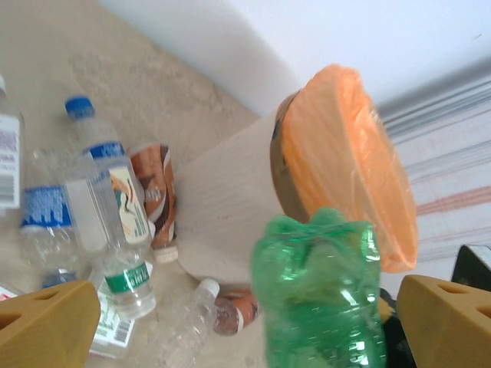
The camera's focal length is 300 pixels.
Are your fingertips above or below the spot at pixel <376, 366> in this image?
Above.
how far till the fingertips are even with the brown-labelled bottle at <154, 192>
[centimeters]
28.1 cm.
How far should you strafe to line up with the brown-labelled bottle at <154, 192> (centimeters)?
12.0 cm to the left.
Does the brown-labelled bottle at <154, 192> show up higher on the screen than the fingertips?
Yes.
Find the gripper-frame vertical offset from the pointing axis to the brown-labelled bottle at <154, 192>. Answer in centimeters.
11.4 cm down.
